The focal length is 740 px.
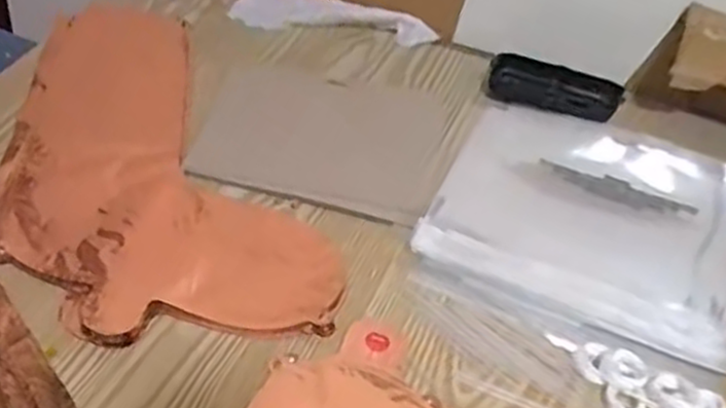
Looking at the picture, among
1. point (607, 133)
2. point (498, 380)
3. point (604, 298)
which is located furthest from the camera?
point (607, 133)

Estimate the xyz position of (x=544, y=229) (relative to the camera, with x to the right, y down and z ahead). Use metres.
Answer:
(0.127, 0.021, 0.600)

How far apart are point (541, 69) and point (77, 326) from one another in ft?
1.608

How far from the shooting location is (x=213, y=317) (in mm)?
489

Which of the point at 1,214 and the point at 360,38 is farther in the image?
the point at 360,38

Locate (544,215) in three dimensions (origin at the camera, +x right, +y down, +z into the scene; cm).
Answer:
(12.9, 1.1, 61.3)

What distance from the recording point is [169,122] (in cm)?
63.0

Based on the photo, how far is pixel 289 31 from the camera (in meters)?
0.788

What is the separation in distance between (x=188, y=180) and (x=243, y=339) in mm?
165

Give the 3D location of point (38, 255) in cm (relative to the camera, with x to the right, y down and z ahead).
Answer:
(-23.1, 3.6, 49.2)

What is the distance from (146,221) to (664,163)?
42.7 cm

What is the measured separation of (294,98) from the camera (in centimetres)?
69.8

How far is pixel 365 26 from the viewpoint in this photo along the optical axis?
802 millimetres

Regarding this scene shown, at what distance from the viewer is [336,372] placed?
472 mm

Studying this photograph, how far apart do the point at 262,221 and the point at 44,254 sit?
165 mm

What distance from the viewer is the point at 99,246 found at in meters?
0.511

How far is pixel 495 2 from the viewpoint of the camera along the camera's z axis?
31.15 inches

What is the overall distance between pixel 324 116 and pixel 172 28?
19.8cm

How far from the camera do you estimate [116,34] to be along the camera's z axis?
2.376 feet

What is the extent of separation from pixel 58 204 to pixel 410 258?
0.875ft

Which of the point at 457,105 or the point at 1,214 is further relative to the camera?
the point at 457,105

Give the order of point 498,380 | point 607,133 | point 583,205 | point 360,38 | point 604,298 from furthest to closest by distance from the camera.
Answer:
point 360,38
point 607,133
point 583,205
point 604,298
point 498,380

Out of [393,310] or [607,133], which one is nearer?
[393,310]
